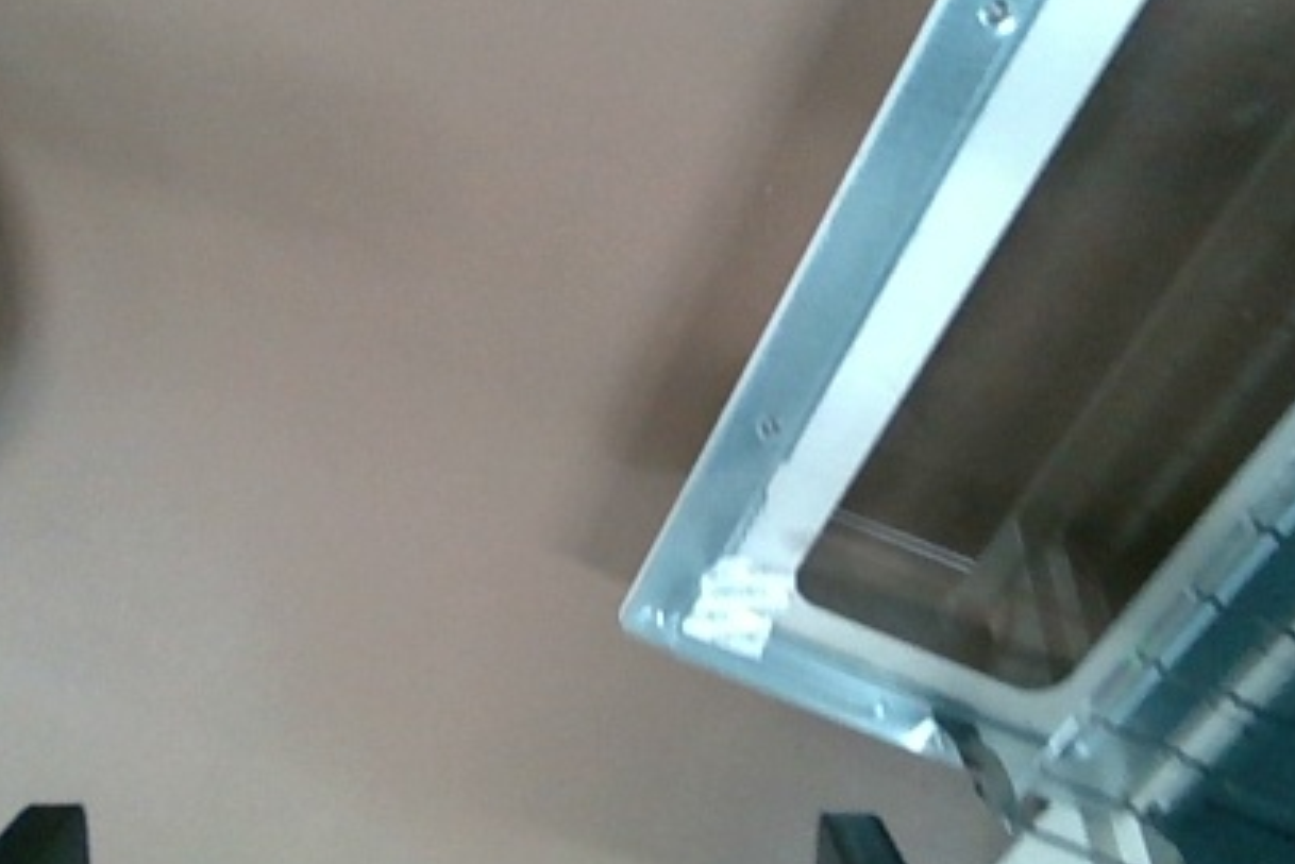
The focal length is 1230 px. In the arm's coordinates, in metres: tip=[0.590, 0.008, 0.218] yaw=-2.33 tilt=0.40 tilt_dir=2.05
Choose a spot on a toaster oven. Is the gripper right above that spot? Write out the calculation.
Toaster oven: at (1124, 483)
Spot straight below the gripper: (627, 197)
Offset right in the image ≈ 0.152 m
Offset up in the image ≈ -0.086 m
Image right, in the arm's axes = (cos(yaw), sin(yaw)) = (cos(-2.33), sin(-2.33)) = (-0.688, -0.725)
Image up, in the arm's axes = (-sin(yaw), cos(yaw)) = (0.725, -0.688)
Move = offset right · image right + offset up · image up = 0.152 · (-0.688, -0.725) + (-0.086) · (0.725, -0.688) = (-0.167, -0.051) m
Goal = tip + move = (0.590, 0.008) + (-0.167, -0.051) = (0.423, -0.043) m
Distance to move = √((-0.167)² + (-0.051)²) = 0.175 m
Lined up (within 0.02 m)? 0.175 ≥ 0.02, so no
